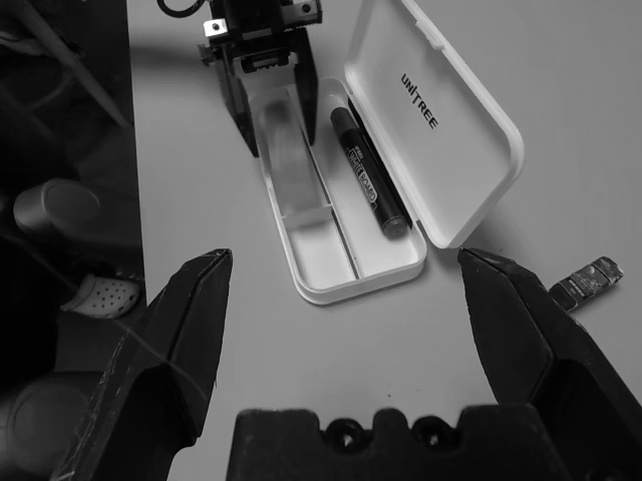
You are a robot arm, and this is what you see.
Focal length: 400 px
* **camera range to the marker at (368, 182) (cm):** 27
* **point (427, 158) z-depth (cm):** 25
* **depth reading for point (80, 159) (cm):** 126
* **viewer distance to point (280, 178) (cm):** 27
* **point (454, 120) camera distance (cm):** 22
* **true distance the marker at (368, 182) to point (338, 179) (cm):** 3
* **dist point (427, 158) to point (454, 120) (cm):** 3
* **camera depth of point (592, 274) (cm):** 23
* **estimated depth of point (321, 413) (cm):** 21
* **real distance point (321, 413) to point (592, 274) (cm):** 18
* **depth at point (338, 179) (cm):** 29
